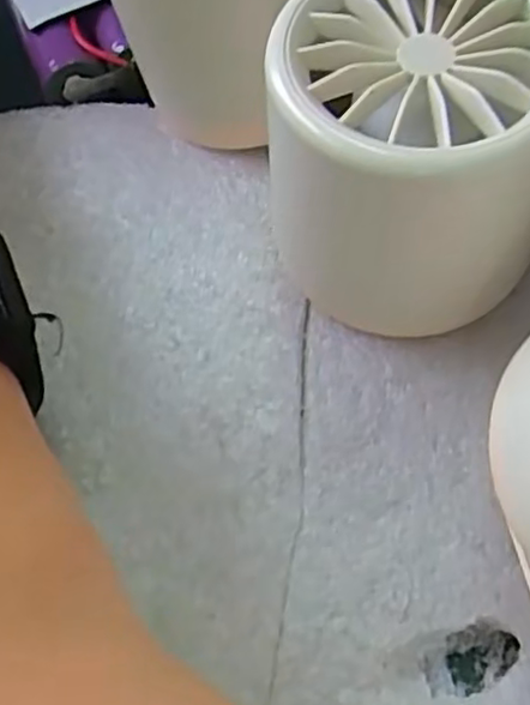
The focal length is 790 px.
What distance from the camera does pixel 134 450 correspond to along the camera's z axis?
6.35 inches

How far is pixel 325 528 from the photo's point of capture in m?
0.151

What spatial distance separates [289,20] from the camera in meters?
0.138

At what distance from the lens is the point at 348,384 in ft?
0.533

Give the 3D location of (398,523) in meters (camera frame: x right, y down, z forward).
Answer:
(0.025, 0.032, 0.151)

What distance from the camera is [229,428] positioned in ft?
0.528

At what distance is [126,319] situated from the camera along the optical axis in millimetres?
177

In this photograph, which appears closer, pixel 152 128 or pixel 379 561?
pixel 379 561

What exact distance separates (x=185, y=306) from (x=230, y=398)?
0.026 m

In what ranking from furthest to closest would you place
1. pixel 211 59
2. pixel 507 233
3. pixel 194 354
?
pixel 211 59 → pixel 194 354 → pixel 507 233

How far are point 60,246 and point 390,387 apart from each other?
0.084 meters

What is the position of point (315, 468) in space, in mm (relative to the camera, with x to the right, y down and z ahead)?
(10, 23, 156)

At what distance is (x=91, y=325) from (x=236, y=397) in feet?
0.127

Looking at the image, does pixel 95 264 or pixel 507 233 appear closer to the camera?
pixel 507 233

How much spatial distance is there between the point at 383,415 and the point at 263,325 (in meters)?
0.032

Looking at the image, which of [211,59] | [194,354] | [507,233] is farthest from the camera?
[211,59]

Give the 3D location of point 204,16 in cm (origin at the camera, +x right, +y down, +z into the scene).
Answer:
(-1.4, -7.6, 17.9)

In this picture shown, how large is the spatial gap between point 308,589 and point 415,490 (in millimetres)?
28

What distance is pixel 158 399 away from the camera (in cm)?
16.6

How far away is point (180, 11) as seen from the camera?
0.580 ft

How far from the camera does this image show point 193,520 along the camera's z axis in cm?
15.3

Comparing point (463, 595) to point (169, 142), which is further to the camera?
point (169, 142)

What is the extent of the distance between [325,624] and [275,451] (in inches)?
1.32
